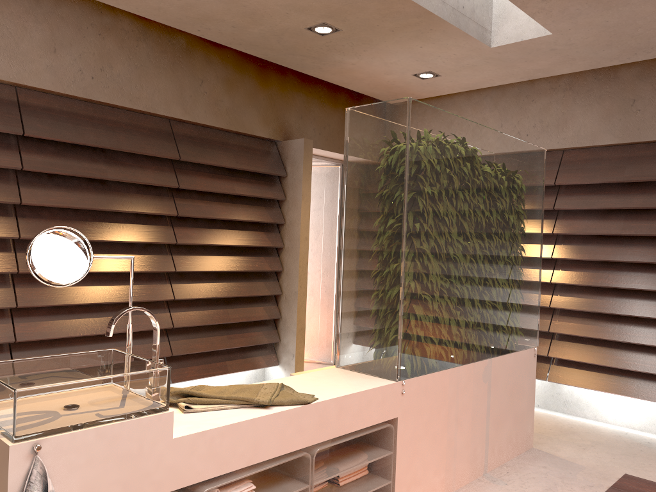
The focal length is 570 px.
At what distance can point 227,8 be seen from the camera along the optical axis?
3246 mm

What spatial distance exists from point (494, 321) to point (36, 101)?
2853mm

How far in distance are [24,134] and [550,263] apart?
374 cm

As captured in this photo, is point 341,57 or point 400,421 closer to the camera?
point 400,421

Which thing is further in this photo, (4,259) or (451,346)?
(4,259)

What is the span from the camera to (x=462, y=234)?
274cm

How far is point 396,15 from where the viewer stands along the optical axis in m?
3.24

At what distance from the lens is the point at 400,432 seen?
7.94 feet

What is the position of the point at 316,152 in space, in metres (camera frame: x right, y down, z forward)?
(-0.10, -0.84, 5.11)

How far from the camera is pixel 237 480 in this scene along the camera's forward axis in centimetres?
187

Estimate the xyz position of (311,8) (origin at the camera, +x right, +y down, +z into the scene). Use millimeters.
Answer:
(-95, -1337, 3191)

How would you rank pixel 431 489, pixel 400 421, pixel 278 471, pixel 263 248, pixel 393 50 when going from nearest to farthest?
pixel 278 471 < pixel 400 421 < pixel 431 489 < pixel 393 50 < pixel 263 248

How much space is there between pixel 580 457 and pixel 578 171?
210 cm

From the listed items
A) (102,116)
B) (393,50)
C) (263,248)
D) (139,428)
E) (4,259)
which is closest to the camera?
(139,428)

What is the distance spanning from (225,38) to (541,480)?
3222 millimetres

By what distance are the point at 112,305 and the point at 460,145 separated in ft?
7.71

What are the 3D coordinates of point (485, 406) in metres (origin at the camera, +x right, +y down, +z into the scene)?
(0.83, 0.84, 2.98)

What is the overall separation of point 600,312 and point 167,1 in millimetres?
3548

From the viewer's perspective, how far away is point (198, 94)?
13.2 feet

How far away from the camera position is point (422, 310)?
8.24ft

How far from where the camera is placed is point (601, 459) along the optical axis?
3289 mm

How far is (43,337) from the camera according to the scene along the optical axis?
10.5 feet

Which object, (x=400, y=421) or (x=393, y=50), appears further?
(x=393, y=50)
